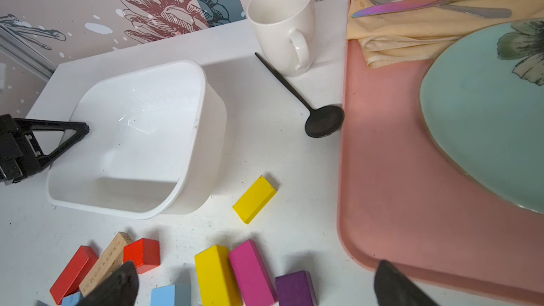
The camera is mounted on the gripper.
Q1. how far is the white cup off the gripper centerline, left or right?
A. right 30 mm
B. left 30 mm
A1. A. right 30 mm

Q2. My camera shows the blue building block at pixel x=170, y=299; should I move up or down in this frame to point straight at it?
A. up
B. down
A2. B. down

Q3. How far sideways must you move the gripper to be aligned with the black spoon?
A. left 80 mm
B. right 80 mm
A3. B. right 80 mm

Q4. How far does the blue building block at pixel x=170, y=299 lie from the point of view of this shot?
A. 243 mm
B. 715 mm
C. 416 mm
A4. A. 243 mm

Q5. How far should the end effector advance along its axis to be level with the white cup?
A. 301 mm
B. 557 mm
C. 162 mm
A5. A. 301 mm

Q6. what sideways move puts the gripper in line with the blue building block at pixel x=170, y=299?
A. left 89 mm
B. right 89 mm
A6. A. left 89 mm

